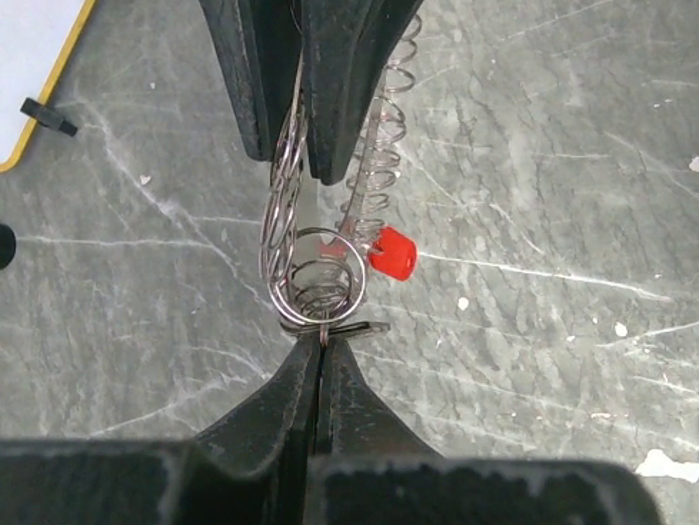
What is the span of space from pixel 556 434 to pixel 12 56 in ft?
1.59

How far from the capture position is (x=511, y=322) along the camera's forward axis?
13.81 inches

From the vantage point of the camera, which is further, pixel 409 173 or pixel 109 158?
pixel 109 158

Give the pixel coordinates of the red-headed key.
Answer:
[390,251]

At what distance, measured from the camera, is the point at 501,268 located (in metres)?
0.36

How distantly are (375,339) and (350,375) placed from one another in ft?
0.87

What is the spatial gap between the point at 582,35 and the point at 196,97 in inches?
10.99

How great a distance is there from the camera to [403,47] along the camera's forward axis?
1.279 feet

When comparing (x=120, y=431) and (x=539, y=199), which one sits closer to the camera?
(x=539, y=199)

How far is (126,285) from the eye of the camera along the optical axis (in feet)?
1.45

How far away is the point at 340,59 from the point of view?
0.10 m

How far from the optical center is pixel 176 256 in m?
0.43

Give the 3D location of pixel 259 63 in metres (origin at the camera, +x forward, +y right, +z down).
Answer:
(0.107, -0.017, -0.037)

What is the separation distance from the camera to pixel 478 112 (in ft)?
1.22

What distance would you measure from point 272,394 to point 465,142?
30.3 centimetres

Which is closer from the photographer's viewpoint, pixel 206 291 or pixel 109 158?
pixel 206 291

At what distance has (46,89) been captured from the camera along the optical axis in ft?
1.48

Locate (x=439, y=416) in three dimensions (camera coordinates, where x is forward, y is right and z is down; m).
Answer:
(0.357, 0.058, 0.100)
